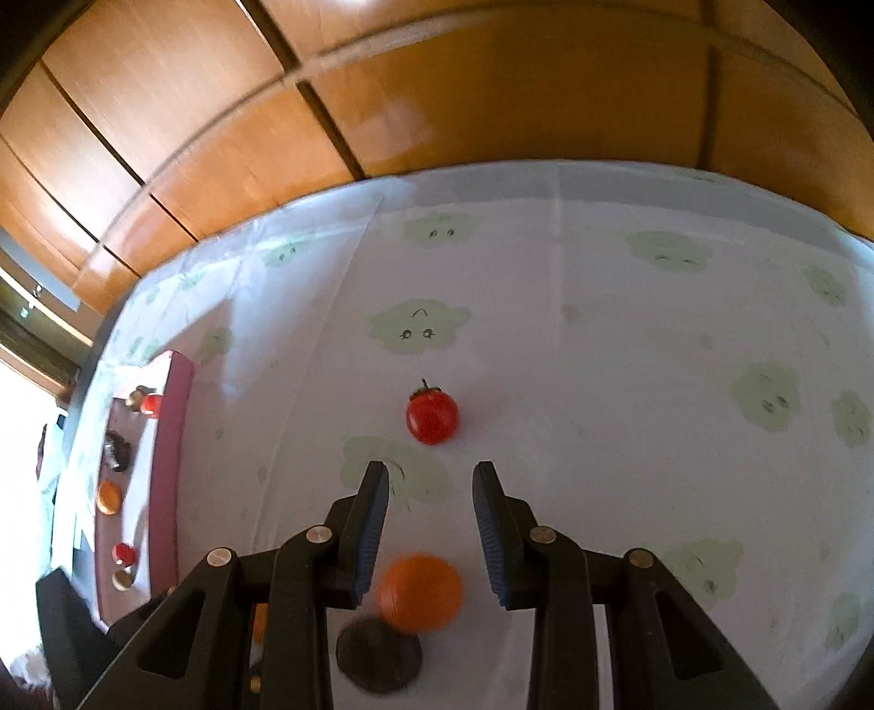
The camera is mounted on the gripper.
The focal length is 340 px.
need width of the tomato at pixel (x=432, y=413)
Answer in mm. Close to 29 mm.
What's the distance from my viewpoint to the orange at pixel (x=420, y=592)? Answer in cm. I'd say 12 cm.
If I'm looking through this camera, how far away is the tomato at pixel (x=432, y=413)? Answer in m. Maybe 0.17 m.
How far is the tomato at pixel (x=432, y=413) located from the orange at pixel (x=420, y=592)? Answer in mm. They're about 88 mm apart.
